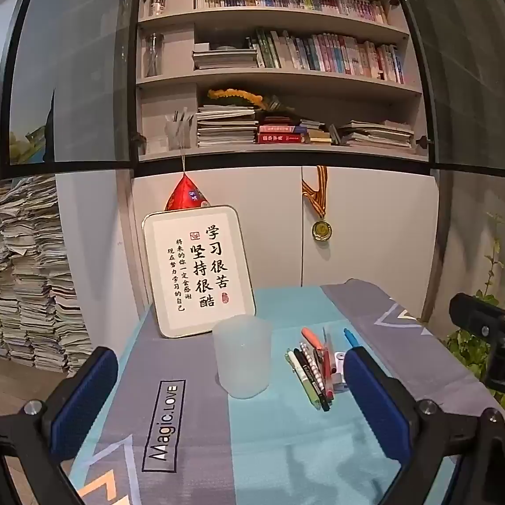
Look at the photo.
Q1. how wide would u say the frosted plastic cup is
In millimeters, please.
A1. 69

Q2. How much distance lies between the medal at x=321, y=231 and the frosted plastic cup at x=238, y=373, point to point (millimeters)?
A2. 593

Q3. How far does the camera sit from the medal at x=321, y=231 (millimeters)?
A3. 792

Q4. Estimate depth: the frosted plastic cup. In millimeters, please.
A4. 322

